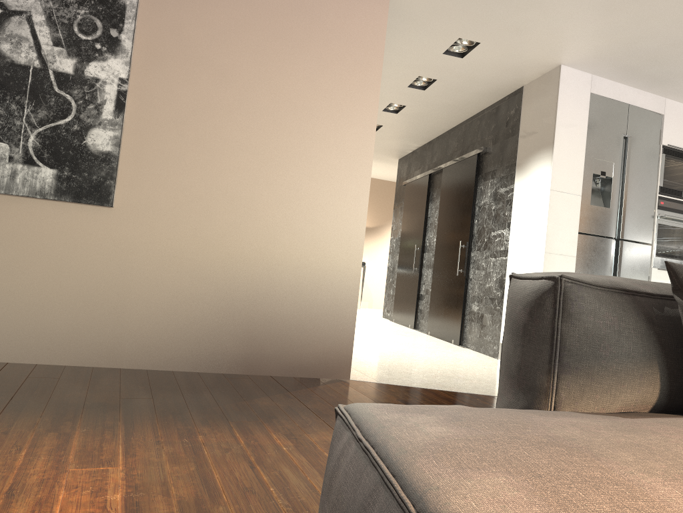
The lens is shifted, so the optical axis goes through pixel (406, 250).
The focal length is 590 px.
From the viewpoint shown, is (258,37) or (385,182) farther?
(385,182)

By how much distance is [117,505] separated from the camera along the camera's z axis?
1461 mm

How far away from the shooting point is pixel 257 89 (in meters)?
3.39

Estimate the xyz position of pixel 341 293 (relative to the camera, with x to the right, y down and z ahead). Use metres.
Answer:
(-0.39, 0.26, 3.51)

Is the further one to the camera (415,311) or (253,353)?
(415,311)

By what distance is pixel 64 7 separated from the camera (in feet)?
10.1

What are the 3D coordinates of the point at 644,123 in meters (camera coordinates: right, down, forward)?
(2.11, -1.12, 5.19)

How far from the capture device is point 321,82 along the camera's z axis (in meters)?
3.50

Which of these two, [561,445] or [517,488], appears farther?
[561,445]

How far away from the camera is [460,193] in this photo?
21.2 feet

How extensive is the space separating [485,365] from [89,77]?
3.42m

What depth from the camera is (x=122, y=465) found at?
5.69 ft

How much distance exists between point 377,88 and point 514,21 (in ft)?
4.04

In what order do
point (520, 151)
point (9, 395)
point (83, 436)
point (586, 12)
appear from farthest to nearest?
point (520, 151) → point (586, 12) → point (9, 395) → point (83, 436)

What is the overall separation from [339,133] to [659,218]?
3219 millimetres

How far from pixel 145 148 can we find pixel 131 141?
75mm

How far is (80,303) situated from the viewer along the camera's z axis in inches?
123

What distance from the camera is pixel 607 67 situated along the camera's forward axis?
4742 millimetres

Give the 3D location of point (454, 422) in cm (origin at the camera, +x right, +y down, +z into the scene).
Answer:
(8, 28, 96)

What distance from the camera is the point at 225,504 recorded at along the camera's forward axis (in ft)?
5.04

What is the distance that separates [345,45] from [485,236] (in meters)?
2.77

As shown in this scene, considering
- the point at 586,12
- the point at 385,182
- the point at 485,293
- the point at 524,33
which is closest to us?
the point at 586,12

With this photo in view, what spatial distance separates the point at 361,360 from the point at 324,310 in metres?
0.99
